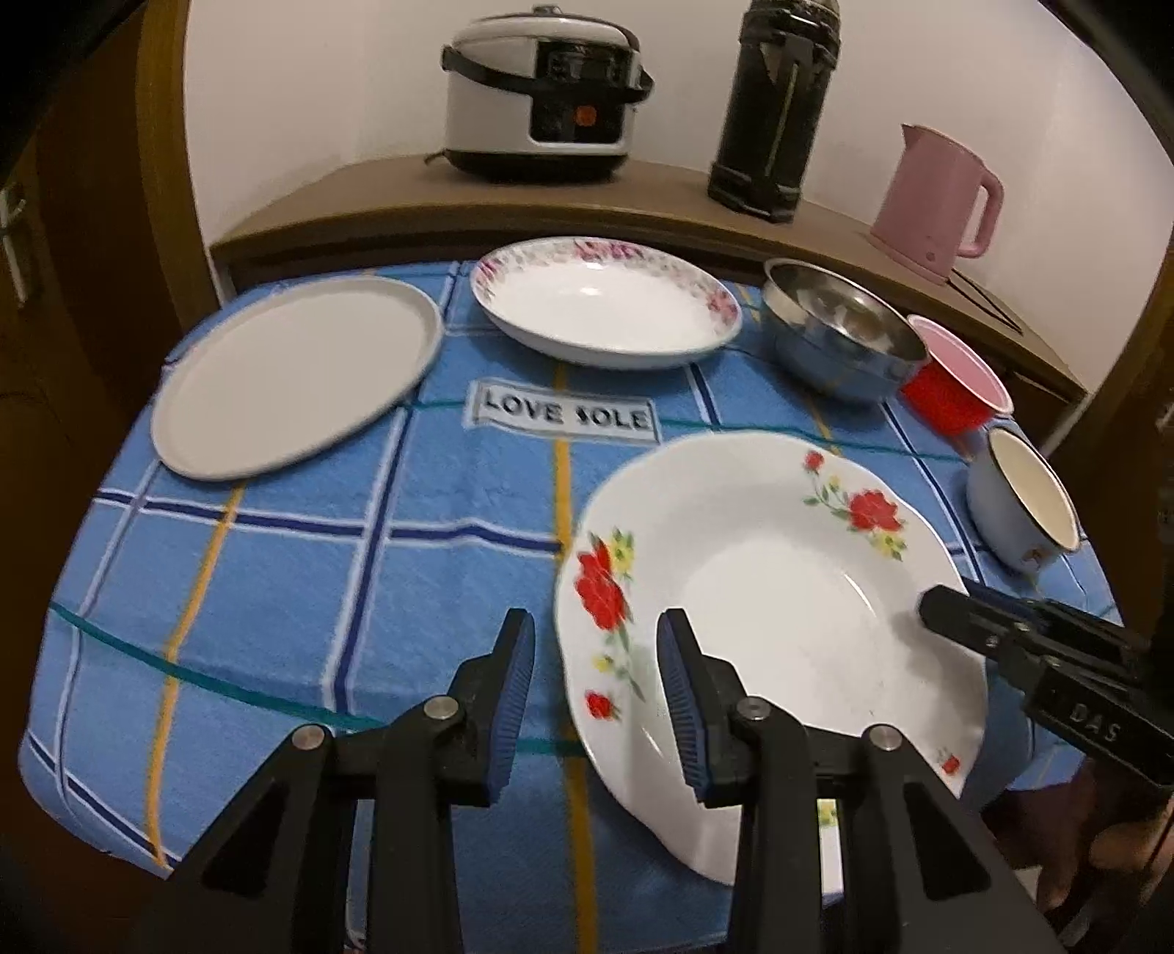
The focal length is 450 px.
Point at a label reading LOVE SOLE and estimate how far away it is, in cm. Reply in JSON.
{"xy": [511, 405], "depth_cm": 21.8}
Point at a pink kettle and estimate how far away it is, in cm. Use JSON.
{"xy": [902, 230], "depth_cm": 42.8}
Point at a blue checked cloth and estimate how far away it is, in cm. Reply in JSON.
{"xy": [332, 588], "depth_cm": 14.6}
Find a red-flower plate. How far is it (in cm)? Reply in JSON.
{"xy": [797, 568], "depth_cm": 17.3}
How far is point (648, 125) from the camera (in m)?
0.534
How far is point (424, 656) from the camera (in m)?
0.135
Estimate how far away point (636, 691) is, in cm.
12.4
